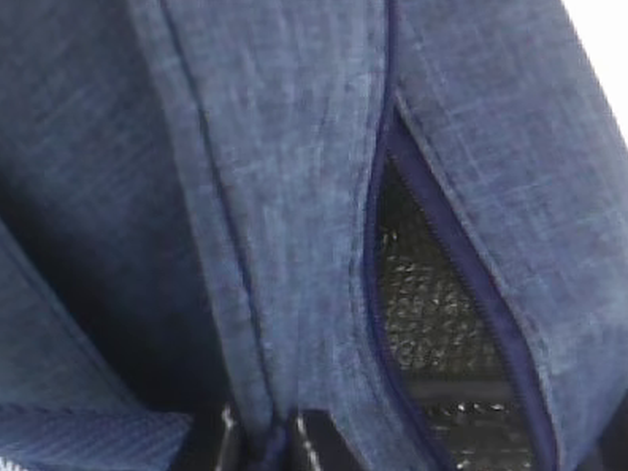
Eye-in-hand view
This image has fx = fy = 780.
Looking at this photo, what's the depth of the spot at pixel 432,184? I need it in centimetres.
14.3 centimetres

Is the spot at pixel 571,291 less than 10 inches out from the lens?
yes

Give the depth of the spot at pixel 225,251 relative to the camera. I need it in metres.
0.098 metres

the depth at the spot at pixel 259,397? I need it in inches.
4.0 inches

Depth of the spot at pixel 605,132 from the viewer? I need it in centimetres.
15.6 centimetres

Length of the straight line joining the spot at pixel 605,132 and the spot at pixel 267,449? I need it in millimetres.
95 millimetres

